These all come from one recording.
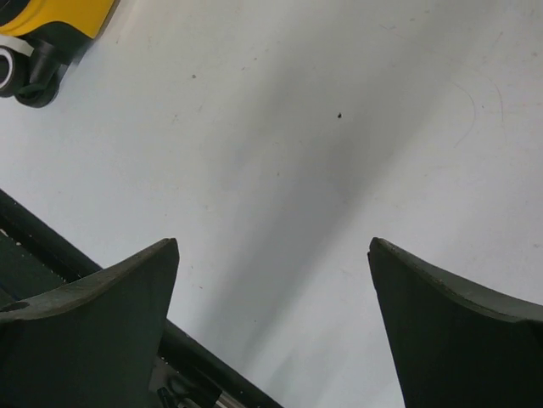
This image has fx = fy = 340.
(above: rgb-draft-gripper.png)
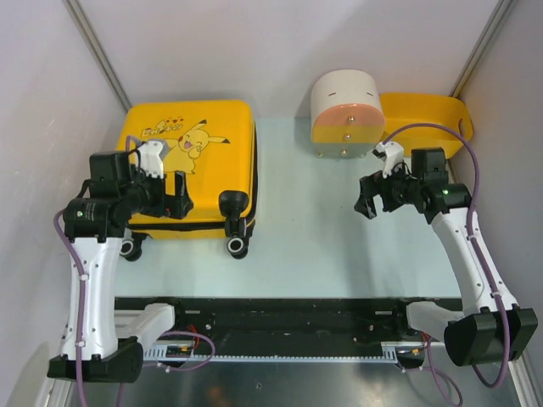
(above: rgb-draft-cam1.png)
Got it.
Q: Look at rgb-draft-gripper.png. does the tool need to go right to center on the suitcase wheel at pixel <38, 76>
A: no
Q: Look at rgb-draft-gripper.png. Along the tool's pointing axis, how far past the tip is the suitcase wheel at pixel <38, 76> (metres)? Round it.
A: about 0.26 metres
